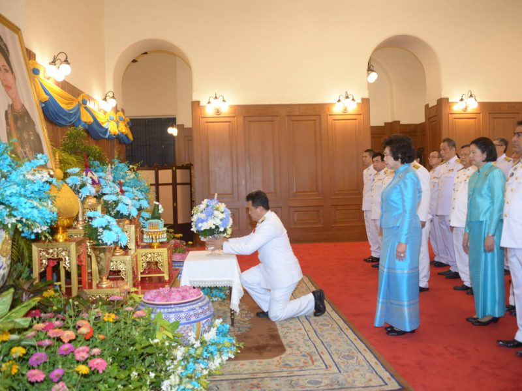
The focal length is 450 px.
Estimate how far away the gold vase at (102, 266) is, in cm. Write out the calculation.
Endpoints: (103, 245), (102, 288)
True size ≈ 38.4 cm
Size in pixels = √((103 - 102)² + (288 - 245)²) = 43 px
Distance from the camera = focal length × true size / size in pixels = 450 × 38.4 / 43 = 401.9 cm
